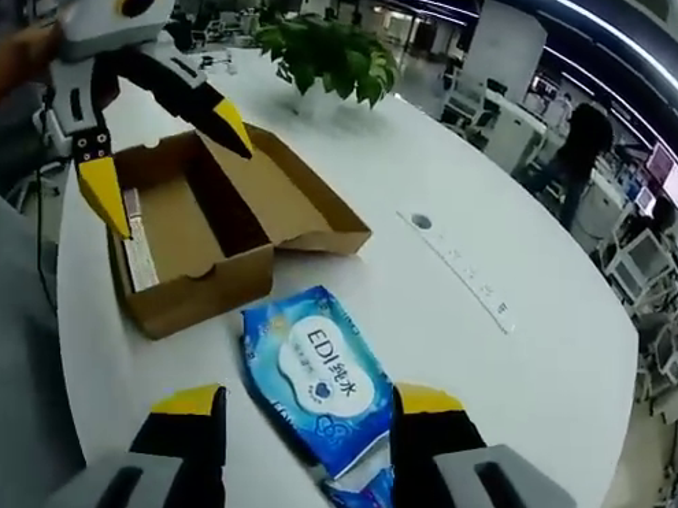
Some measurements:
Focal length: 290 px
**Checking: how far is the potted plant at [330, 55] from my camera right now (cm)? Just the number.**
56.4

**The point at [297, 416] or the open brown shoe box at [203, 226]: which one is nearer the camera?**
point at [297, 416]

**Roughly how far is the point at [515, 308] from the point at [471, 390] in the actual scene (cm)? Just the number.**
19.7

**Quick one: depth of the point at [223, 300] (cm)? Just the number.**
29.1

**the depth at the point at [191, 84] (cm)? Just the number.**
16.0

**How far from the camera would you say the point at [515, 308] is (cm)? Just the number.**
43.2

